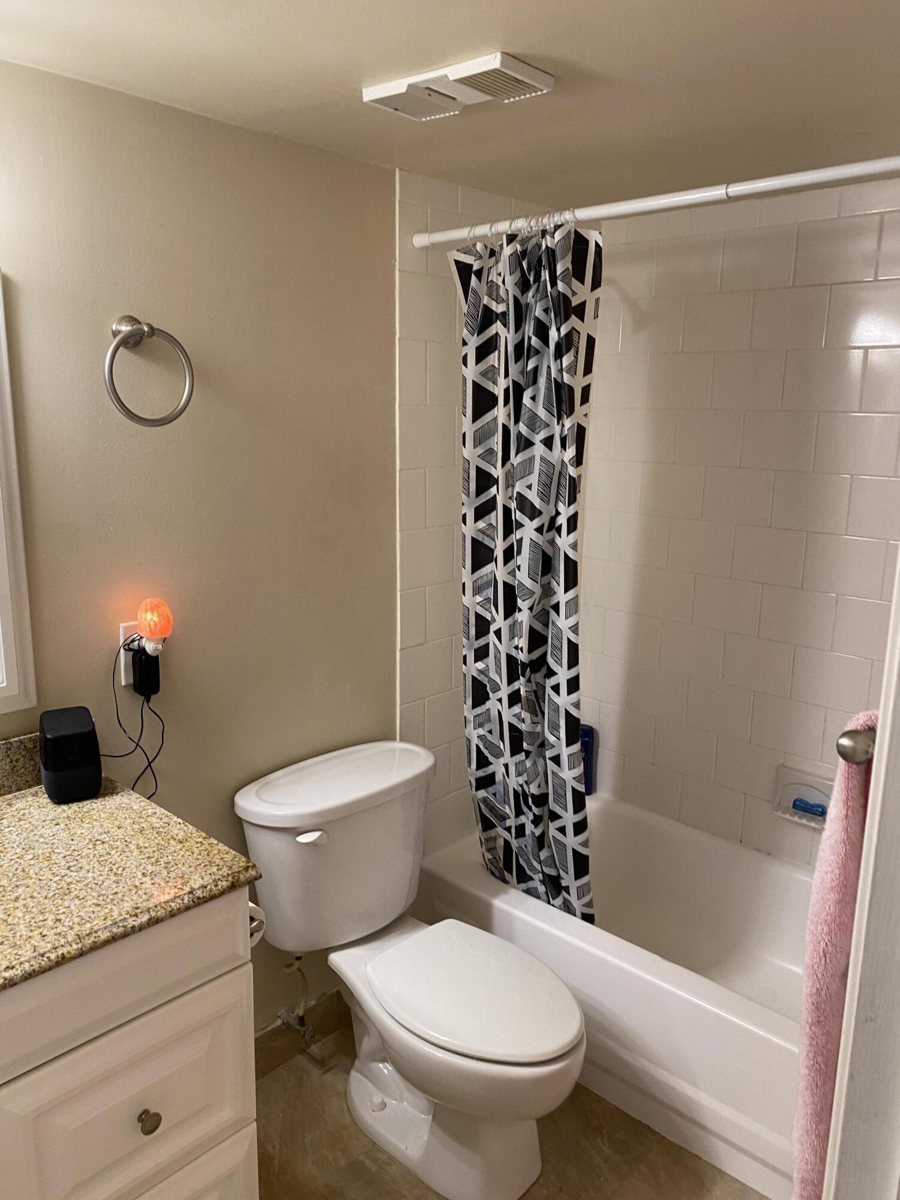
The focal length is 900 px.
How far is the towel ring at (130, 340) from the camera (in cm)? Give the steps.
Edges: (148, 323), (149, 428)
True size ≈ 19.0 cm
Size in pixels = √((149 − 148)² + (428 − 323)²) = 105 px
Distance from the camera = focal length × true size ÷ size in pixels = 900 × 19.0 ÷ 105 = 162.9 cm
